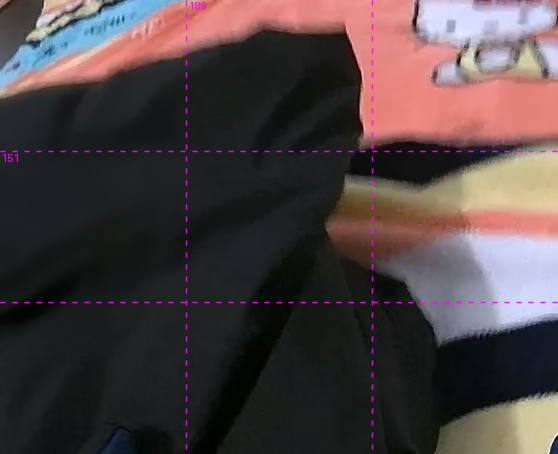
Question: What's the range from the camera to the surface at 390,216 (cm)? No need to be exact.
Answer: 24

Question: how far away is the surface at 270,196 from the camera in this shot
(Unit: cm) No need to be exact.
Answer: 16

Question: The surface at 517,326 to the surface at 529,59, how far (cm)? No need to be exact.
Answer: 24

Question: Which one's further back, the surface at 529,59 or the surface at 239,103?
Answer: surface at 529,59

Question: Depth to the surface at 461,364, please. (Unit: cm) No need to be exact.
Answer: 18

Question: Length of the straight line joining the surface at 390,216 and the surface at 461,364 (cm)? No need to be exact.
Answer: 9

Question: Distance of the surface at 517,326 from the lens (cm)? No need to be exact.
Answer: 18

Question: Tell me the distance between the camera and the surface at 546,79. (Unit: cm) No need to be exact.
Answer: 29

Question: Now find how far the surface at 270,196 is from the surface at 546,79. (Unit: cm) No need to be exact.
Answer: 25

